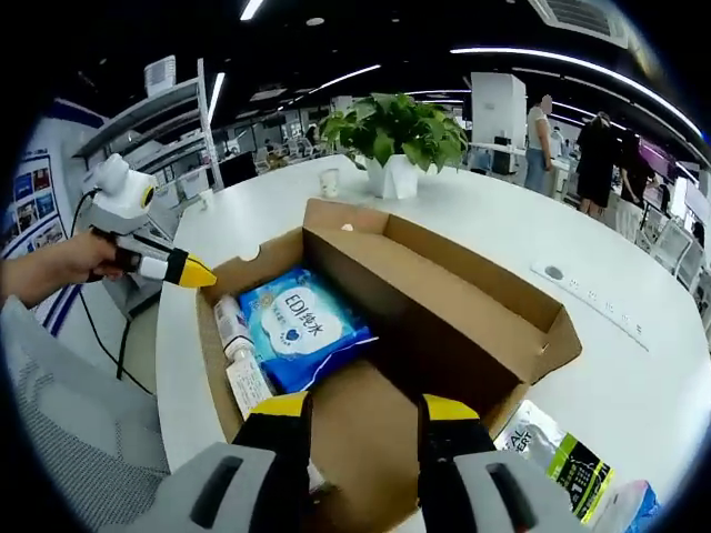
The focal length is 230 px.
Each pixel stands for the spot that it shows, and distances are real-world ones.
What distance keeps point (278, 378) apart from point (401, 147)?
1.781 ft

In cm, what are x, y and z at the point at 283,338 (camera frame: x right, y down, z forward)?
(-8.2, 5.2, 22.5)

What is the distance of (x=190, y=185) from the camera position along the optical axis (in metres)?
1.526

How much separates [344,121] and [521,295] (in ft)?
1.854

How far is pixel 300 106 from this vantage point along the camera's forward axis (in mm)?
4809

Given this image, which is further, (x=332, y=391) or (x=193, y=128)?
(x=193, y=128)

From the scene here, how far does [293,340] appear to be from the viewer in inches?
8.71

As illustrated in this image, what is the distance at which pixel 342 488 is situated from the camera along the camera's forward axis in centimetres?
13.4

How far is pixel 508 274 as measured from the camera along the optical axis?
0.243 m

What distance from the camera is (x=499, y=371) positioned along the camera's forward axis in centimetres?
11.9

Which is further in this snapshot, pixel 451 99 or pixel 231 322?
pixel 451 99

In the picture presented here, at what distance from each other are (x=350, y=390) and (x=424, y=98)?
22.540 ft

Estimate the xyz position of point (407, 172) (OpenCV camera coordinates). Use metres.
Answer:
(0.115, -0.305, 0.570)

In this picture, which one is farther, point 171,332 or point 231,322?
point 171,332

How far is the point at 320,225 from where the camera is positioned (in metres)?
0.311

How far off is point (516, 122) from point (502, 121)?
312mm

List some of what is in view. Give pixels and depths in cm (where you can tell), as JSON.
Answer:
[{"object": "box floor", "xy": [364, 440], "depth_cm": 16.7}, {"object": "green-and-black packet", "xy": [567, 462]}]

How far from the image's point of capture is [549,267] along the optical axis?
12.91 inches
